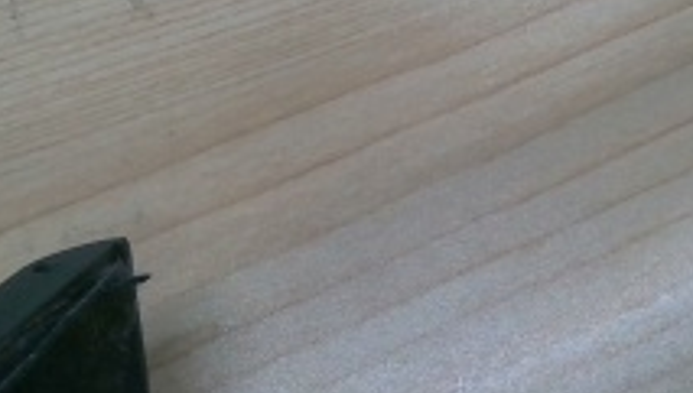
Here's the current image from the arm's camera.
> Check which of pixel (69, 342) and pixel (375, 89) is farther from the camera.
Pixel (375, 89).
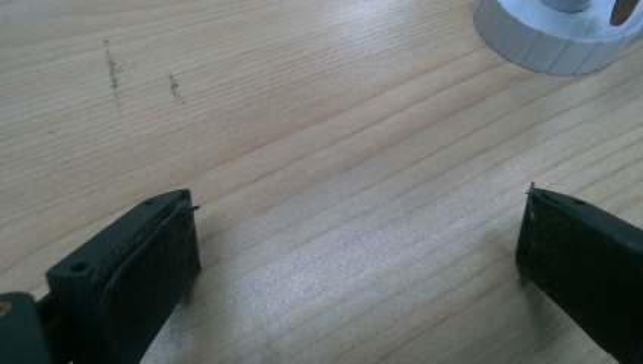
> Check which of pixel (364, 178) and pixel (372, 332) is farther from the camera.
Pixel (364, 178).
